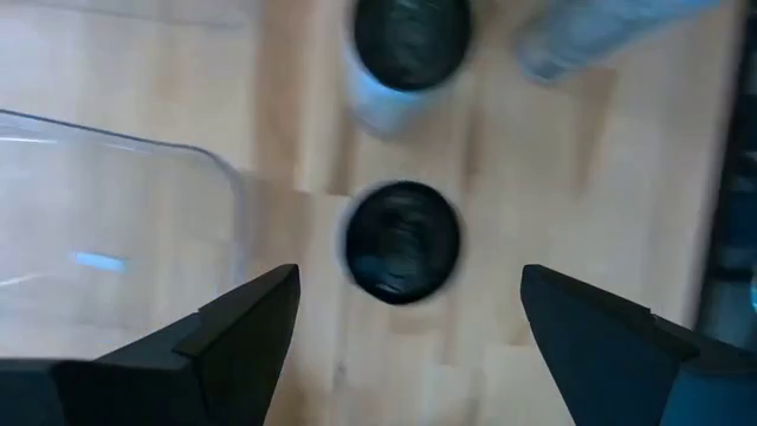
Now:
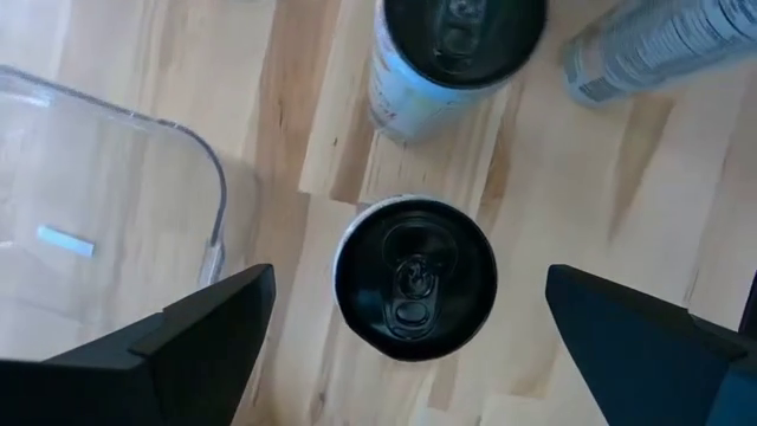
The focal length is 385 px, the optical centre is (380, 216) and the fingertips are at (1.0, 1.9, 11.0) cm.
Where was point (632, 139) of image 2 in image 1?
[584, 106]
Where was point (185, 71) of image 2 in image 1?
[179, 95]
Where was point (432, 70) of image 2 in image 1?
[392, 79]
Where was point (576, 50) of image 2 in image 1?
[523, 37]
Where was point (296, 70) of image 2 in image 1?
[281, 84]
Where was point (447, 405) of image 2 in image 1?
[452, 358]
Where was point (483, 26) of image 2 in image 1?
[427, 41]
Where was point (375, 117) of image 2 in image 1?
[355, 117]
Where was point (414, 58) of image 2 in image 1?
[377, 72]
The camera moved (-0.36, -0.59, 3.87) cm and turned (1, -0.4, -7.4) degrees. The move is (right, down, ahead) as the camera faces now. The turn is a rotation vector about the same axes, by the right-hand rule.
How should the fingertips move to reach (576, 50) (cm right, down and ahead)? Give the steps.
Match in image 1: (523, 37)
Lens distortion: small
Without the rotation = (523, 37) rotated by (-1, 0.4, 7.4) degrees = (546, 65)
Disparity in x = 546 − 576 = -30 px
Pixels from centre = 546 − 380 = 166 px
Depth = (focal length × move right − pixels from centre × move ahead) / disparity = (385 × (-0.36) − 166 × 3.87) / (-30) = (-138.6 − 642.42) / (-30) = -781.02 / (-30) = 26.0 cm
Right of the camera ≈ 13.4 cm
Down from the camera ≈ -11.4 cm
From the fingertips = (right, down, depth) − fingertips = (13.4, -11.4, 26.0) − (1.0, 1.9, 11.0) = (12.4, -13.3, 15.0) cm
Between the fingers? no
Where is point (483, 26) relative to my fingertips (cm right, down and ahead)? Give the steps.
Match in image 1: (427, 41)
Lens distortion: small
Without the rotation = (427, 41) rotated by (-1, 0.4, 7.4) degrees = (451, 56)
Disparity in x = 451 − 483 = -32 px
Pixels from centre = 451 − 380 = 71 px
Depth = (focal length × move right − pixels from centre × move ahead) / disparity = (385 × (-0.36) − 71 × 3.87) / (-32) = (-138.6 − 274.77) / (-32) = -413.37 / (-32) = 12.9 cm
Right of the camera = (x − centre x) × depth / focal length = (483 − 380) × 12.9 / 385 = 3.5 cm
Down from the camera = (y − centre y) × depth / focal length = (26 − 216) × 12.9 / 385 = -6.4 cm
From the fingertips = (right, down, depth) − fingertips = (3.5, -6.4, 12.9) − (1.0, 1.9, 11.0) = (2.5, -8.3, 1.9) cm
Between the fingers? no
